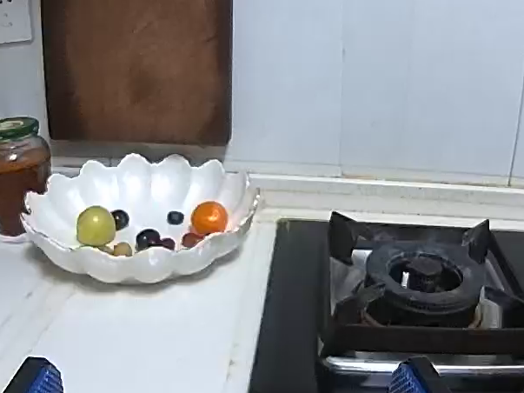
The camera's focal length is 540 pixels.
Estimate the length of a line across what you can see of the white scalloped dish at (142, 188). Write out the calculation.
Physical span ≈ 27.0 cm
Edges: (23, 218), (252, 218)
Apparent span = 252 - 23 = 229 px
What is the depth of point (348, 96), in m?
0.686
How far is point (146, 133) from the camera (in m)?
0.720
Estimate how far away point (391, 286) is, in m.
0.470
